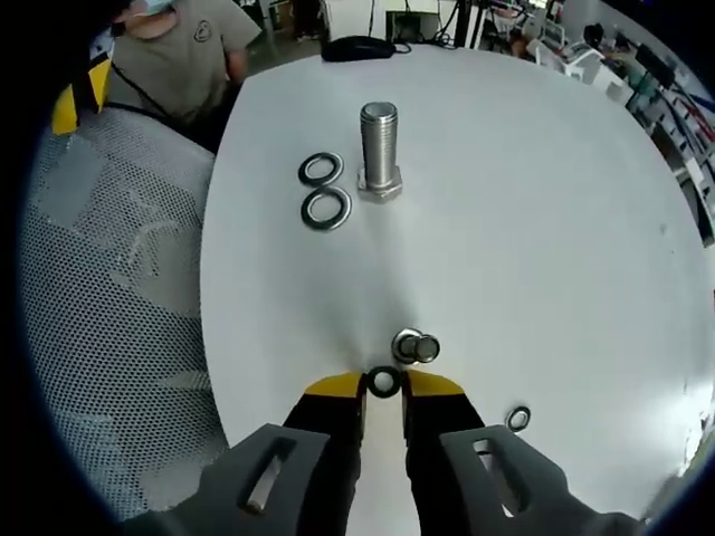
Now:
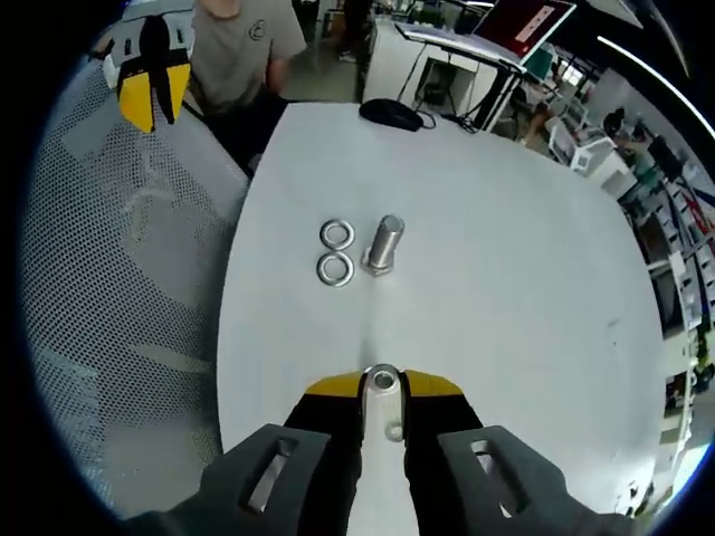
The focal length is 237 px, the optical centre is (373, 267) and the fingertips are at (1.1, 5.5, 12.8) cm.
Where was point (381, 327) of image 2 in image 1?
[400, 264]
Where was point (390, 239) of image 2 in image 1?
[382, 131]
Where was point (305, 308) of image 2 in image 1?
[297, 267]
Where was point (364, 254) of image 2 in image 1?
[359, 176]
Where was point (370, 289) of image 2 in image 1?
[377, 220]
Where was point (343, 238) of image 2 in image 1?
[329, 170]
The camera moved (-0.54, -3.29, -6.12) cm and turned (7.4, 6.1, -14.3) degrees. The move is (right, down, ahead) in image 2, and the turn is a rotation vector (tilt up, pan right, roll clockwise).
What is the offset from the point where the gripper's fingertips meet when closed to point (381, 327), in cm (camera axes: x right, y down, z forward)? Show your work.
Same point in image 1: (400, 264)
Lens distortion: small
With the camera's turn undone = (400, 264) rotated by (-7.4, -6.1, 14.3) degrees = (371, 298)
Parallax in y = 298 − 327 = -29 px
Pixels from centre = 298 − 267 = 31 px
Depth = (focal length × move down − pixels from centre × move ahead) / parallax = (237 × (-3.29) − 31 × (-6.12)) / (-29) = (-779.73 − (-189.72)) / (-29) = -590.01 / (-29) = 20.3 cm
Right of the camera ≈ 0.7 cm
Down from the camera ≈ 5.3 cm
Offset = (right, down, depth) − fingertips = (0.7, 5.3, 20.3) − (1.1, 5.5, 12.8) = (-0.4, -0.2, 7.5) cm
Would the fingertips close on that exact spot? no
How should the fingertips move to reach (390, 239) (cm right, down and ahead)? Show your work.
Same point in image 1: (382, 131)
Lens distortion: too large to triangulate
Estimated depth ≈ 18.0 cm
Right of the camera = (x − centre x) × depth / focal length = (390 − 373) × 18.0 / 237 = 1.3 cm
Down from the camera = (y − centre y) × depth / focal length = (239 − 267) × 18.0 / 237 = -2.1 cm
Offset = (right, down, depth) − fingertips = (1.3, -2.1, 18.0) − (1.1, 5.5, 12.8) = (0.2, -7.6, 5.2) cm
Would the fingertips close on that exact spot? no
